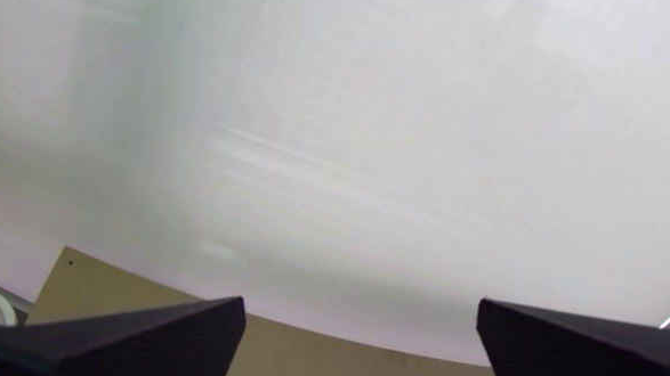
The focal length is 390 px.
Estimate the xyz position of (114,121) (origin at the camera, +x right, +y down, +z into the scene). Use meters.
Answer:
(-0.293, -0.091, 0.461)

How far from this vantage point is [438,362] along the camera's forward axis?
0.677 meters

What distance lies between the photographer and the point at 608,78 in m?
0.417

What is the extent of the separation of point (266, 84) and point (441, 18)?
0.696 feet

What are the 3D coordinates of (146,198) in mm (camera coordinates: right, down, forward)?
(-285, 13, 547)

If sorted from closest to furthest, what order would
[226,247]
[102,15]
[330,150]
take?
[102,15], [330,150], [226,247]

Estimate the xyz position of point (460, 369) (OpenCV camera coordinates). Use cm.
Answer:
(24.3, 35.5, 68.4)

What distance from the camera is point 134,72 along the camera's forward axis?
16.60 inches

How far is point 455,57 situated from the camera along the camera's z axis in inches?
16.61

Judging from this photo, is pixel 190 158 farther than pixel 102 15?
Yes

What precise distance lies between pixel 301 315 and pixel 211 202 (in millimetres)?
296

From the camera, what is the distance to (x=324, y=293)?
2.222 ft

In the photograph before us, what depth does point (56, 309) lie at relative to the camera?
0.444m

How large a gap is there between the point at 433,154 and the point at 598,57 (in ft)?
0.861

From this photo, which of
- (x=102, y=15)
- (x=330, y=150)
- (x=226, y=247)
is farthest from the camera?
(x=226, y=247)

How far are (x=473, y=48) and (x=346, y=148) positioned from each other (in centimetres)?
20.1

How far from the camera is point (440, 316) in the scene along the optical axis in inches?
28.36

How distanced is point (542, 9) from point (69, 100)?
60.2 centimetres

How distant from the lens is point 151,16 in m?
0.381

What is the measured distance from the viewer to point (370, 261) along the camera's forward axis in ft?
2.060

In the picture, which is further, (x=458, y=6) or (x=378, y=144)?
(x=378, y=144)

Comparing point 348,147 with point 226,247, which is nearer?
point 348,147

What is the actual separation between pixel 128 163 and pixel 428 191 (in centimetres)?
42.8
